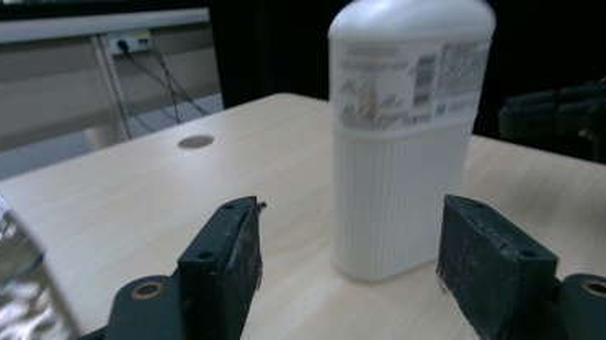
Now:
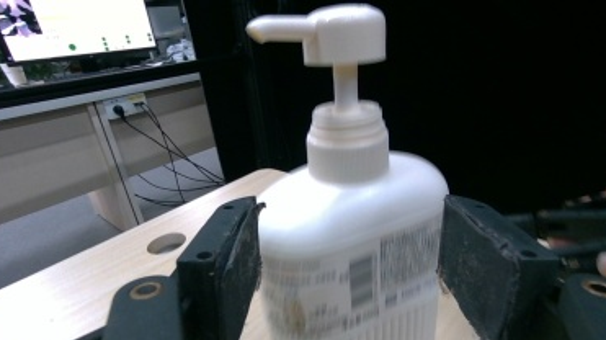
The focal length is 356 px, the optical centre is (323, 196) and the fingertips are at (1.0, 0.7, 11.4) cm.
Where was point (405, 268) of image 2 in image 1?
[456, 81]
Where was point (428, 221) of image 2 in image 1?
[479, 40]
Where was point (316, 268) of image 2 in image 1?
[394, 55]
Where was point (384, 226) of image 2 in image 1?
[447, 30]
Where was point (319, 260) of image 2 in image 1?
[398, 47]
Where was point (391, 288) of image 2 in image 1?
[443, 97]
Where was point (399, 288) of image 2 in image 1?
[448, 99]
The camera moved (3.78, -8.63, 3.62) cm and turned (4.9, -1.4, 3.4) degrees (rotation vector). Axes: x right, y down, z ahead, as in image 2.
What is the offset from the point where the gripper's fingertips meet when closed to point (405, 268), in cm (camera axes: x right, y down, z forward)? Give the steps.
Match in image 1: (456, 81)
Lens distortion: small
Without the rotation = (456, 81) rotated by (-4.9, 1.4, -3.4) degrees = (457, 105)
Parallax in y = 105 − 268 = -163 px
Pixels from centre = 105 − 196 = -91 px
Depth = (focal length × move down − pixels from centre × move ahead) / parallax = (356 × (-8.63) − (-91) × 3.62) / (-163) = (-3072.28 − (-329.42)) / (-163) = -2742.86 / (-163) = 16.8 cm
Right of the camera = (x − centre x) × depth / focal length = (405 − 323) × 16.8 / 356 = 3.9 cm
Down from the camera = (y − centre y) × depth / focal length = (268 − 196) × 16.8 / 356 = 3.4 cm
Offset = (right, down, depth) − fingertips = (3.9, 3.4, 16.8) − (1.0, 0.7, 11.4) = (2.9, 2.7, 5.4) cm
Between the fingers? no
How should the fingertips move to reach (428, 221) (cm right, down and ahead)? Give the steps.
Match in image 1: (479, 40)
Lens distortion: small
Without the rotation = (479, 40) rotated by (-4.9, 1.4, -3.4) degrees = (475, 65)
Parallax in y = 65 − 221 = -156 px
Pixels from centre = 65 − 196 = -131 px
Depth = (focal length × move down − pixels from centre × move ahead) / parallax = (356 × (-8.63) − (-131) × 3.62) / (-156) = (-3072.28 − (-474.22)) / (-156) = -2598.06 / (-156) = 16.7 cm
Right of the camera = (x − centre x) × depth / focal length = (428 − 323) × 16.7 / 356 = 4.9 cm
Down from the camera = (y − centre y) × depth / focal length = (221 − 196) × 16.7 / 356 = 1.2 cm
Offset = (right, down, depth) − fingertips = (4.9, 1.2, 16.7) − (1.0, 0.7, 11.4) = (3.9, 0.5, 5.3) cm
Between the fingers? no
